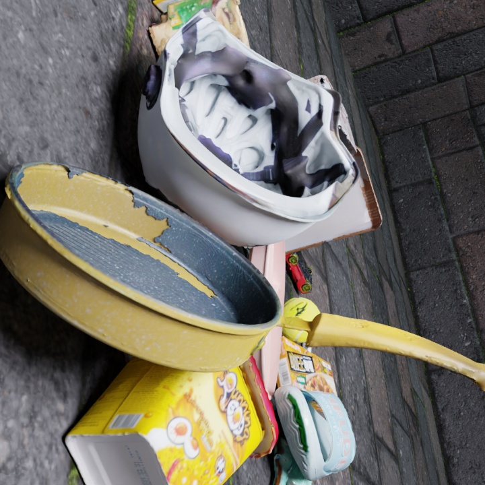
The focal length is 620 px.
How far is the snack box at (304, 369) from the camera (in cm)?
88.1
